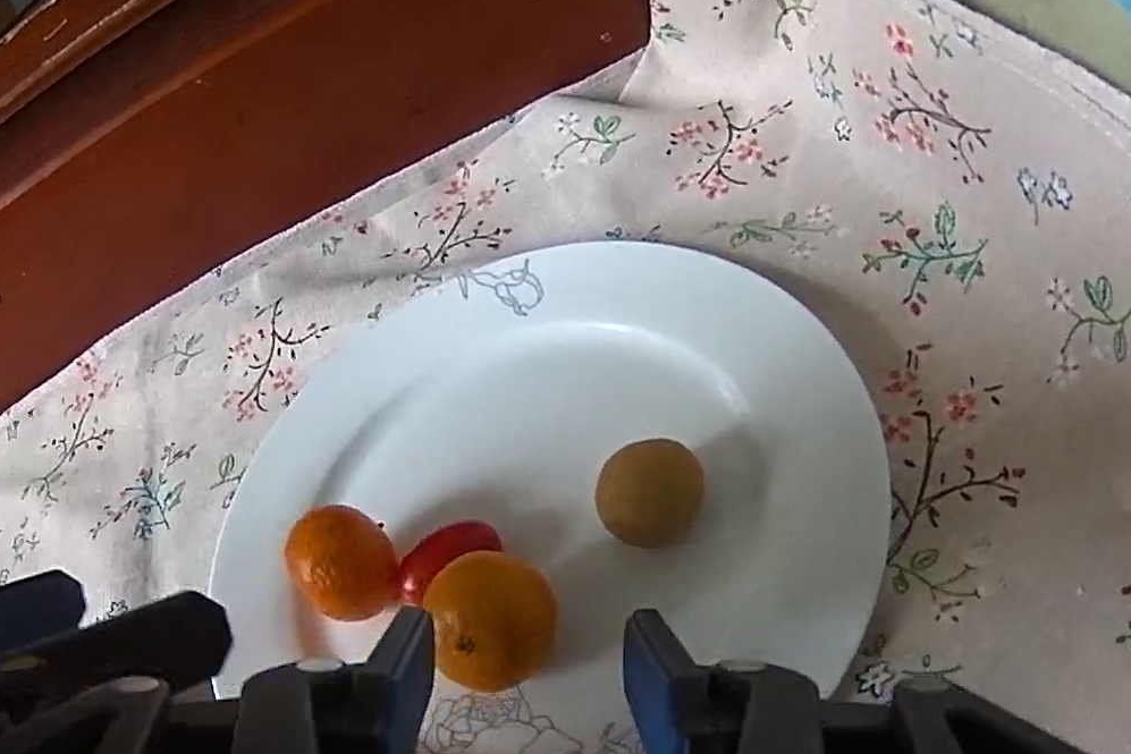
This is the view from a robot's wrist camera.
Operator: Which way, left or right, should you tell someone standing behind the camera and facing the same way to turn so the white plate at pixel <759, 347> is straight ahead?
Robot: right
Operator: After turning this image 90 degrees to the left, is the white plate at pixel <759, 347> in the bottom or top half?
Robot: top
